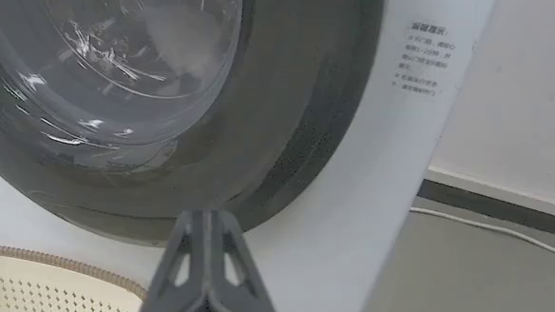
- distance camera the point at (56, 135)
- about 45.1 cm
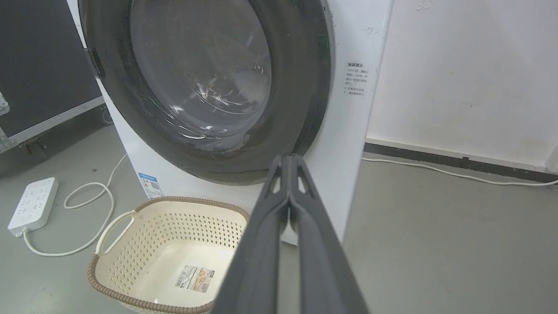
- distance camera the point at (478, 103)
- about 73.9 cm
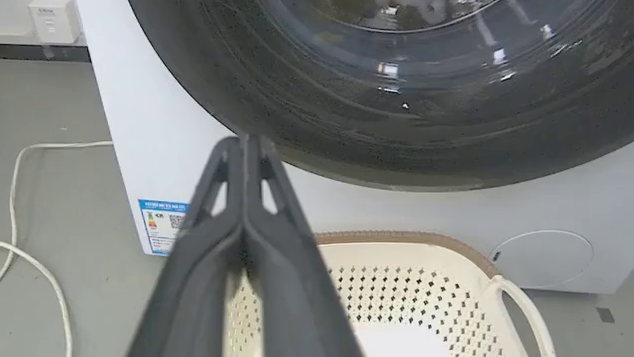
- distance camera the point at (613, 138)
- about 43.3 cm
